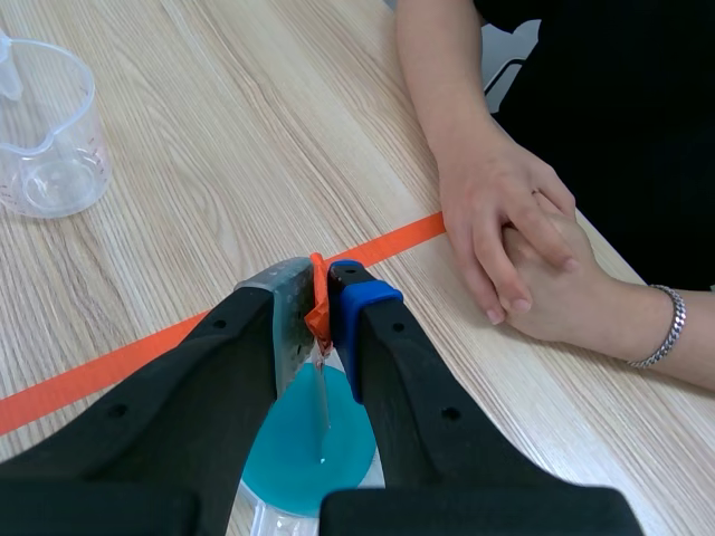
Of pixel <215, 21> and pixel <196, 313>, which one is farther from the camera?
pixel <215, 21>
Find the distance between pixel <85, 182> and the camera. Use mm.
294 mm
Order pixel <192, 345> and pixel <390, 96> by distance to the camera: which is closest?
pixel <192, 345>
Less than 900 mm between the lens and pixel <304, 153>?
yes
